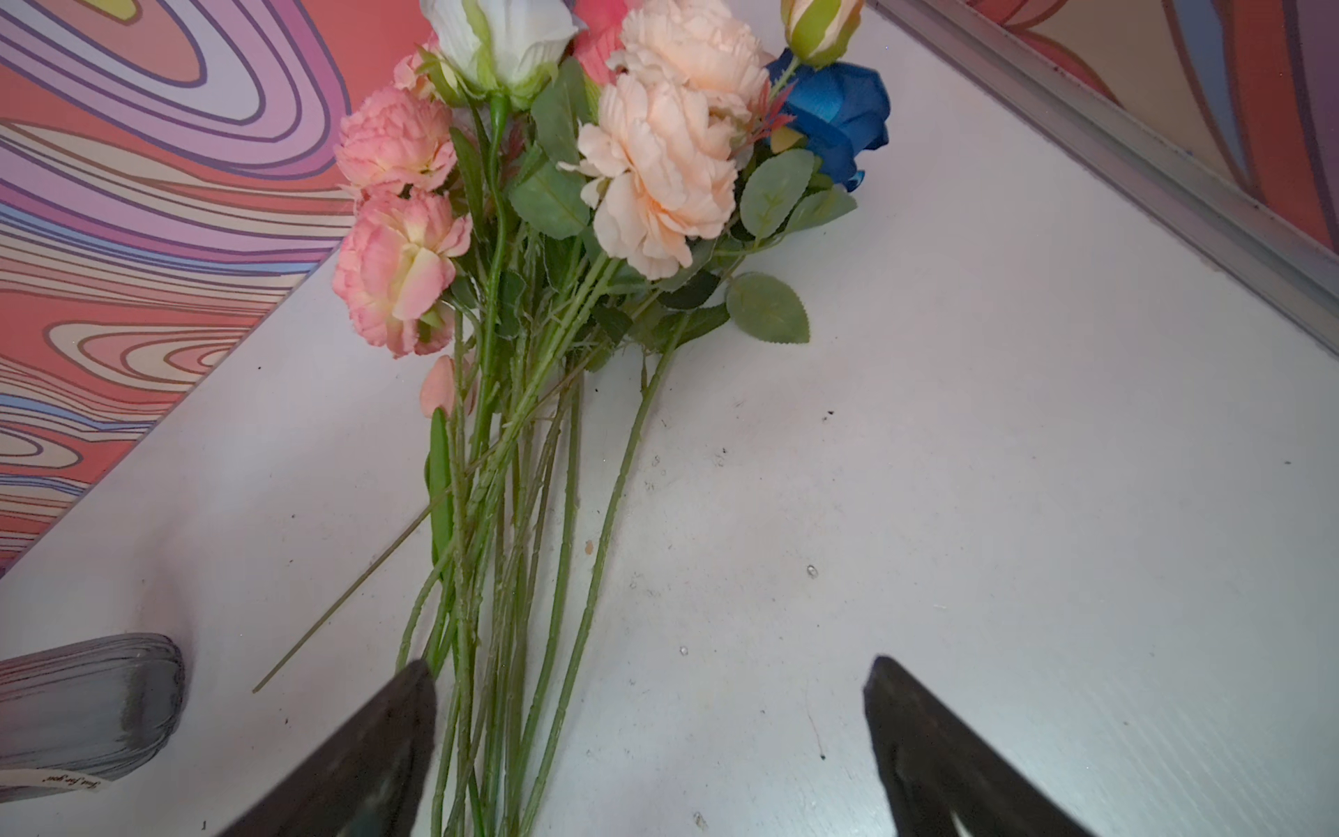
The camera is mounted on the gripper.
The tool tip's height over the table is 16.0 centimetres.
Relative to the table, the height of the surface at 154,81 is 14.6 centimetres.
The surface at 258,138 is 8.1 centimetres above the table.
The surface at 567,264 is 6.5 centimetres above the table.
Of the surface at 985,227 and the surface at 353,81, the surface at 985,227 is lower.
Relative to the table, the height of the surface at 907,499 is 0.0 centimetres.
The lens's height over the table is 25.6 centimetres.
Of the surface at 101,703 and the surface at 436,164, the surface at 436,164 is higher.
